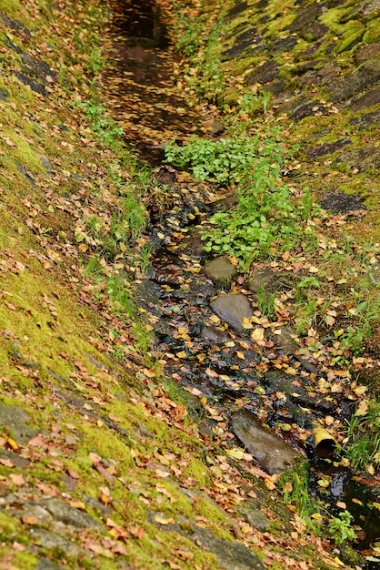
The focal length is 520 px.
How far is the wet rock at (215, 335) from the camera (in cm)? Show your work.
Edges: (202, 329), (227, 341)
Actual span: about 30.5 cm
Apparent span = sqrt((227 - 202)^2 + (341 - 329)^2) = 28 px
Distance from the camera = focal length * actual span / apparent span = 520 * 30.5 / 28 = 566.4 cm
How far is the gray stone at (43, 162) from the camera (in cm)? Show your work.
Edges: (40, 153), (50, 173)
Actual span: about 26.2 cm
Apparent span = sqrt((50 - 40)^2 + (173 - 153)^2) = 22 px
Distance from the camera = focal length * actual span / apparent span = 520 * 26.2 / 22 = 619.3 cm
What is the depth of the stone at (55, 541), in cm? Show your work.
Edges: (31, 534), (80, 551)
Actual span: about 20.9 cm
Apparent span = sqrt((80 - 31)^2 + (551 - 534)^2) = 52 px
Distance from the camera = focal length * actual span / apparent span = 520 * 20.9 / 52 = 209.0 cm
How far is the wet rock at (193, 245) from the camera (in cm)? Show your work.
Edges: (194, 232), (194, 255)
Actual span: about 30.8 cm
Apparent span = 255 - 232 = 23 px
Distance from the camera = focal length * actual span / apparent span = 520 * 30.8 / 23 = 696.3 cm
